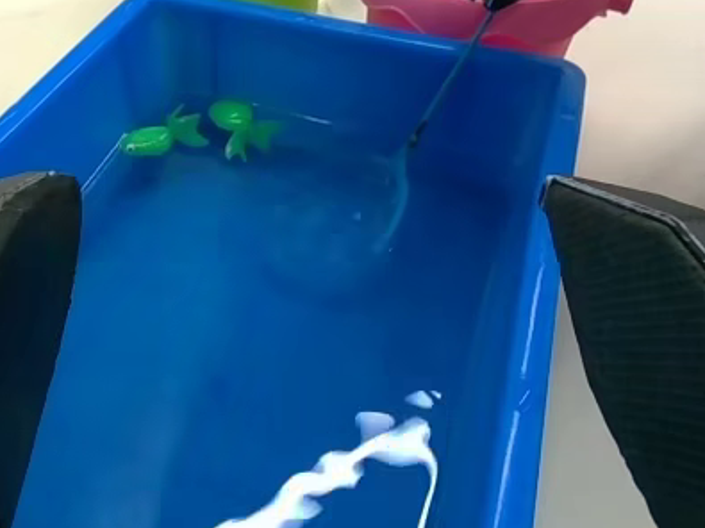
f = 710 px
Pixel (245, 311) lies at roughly 25.3 centimeters from the camera.
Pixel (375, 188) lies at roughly 30.9 centimeters from the camera.
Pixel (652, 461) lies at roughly 7.9 centimeters from the camera.
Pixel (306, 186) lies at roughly 30.8 centimeters from the camera.
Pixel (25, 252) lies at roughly 6.9 centimeters from the camera.
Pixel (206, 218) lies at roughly 29.0 centimeters from the camera.
